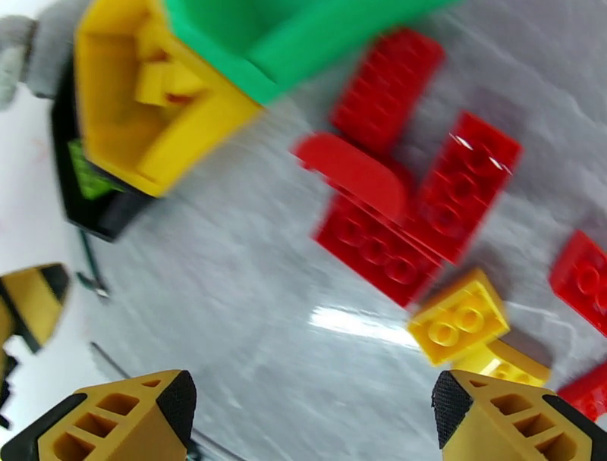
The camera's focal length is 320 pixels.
1. Who's farther from the camera here, pixel (135, 133) or pixel (242, 60)?
Pixel (135, 133)
2. Tell me how far it is between pixel (431, 242) and pixel (135, 133).
21.9 centimetres
3. Need to know if pixel (431, 242) is further from the camera than pixel (199, 328).
No
4. Measured from the camera, is pixel (221, 405) farther than pixel (96, 167)?
Yes
5. i need the depth for pixel (243, 382)
27.6 centimetres
6. how far between pixel (221, 405) and pixel (242, 60)
33.8 centimetres
7. Estimate the true distance between pixel (243, 382) and pixel (96, 167).
22.9 centimetres
